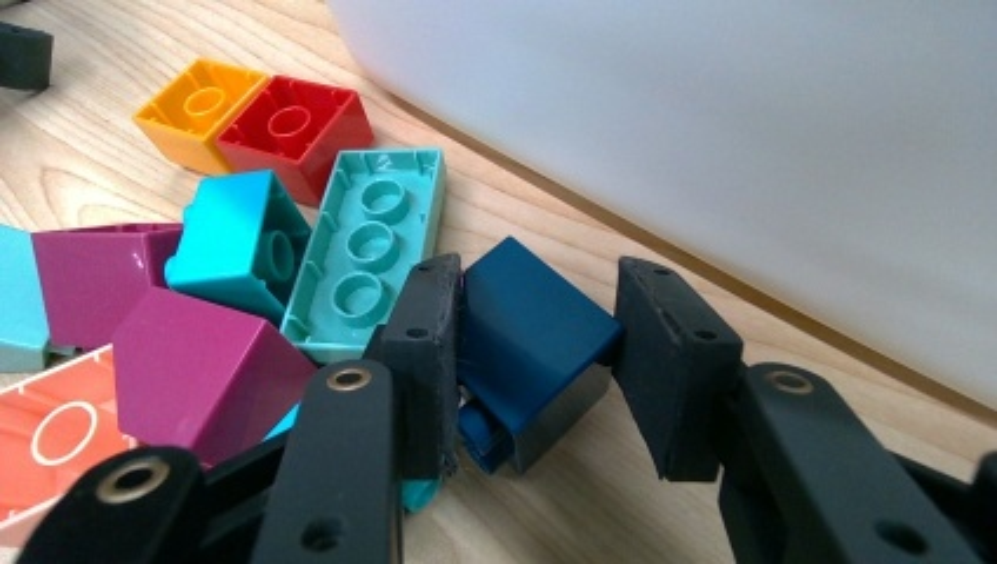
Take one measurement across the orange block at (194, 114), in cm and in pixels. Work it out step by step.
Actual span: about 3.6 cm
Edge pixels: (174, 162), (217, 63)
Apparent span = sqrt((217 - 174)^2 + (162 - 63)^2) = 108 px
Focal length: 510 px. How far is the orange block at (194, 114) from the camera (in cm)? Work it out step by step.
Distance = focal length * actual span / apparent span = 510 * 3.6 / 108 = 17.0 cm
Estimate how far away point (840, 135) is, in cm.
7.7
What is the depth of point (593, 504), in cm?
10.7
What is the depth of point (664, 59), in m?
0.088
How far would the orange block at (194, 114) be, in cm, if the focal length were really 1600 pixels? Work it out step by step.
Distance = focal length * actual span / apparent span = 1600 * 3.6 / 108 = 53.3 cm
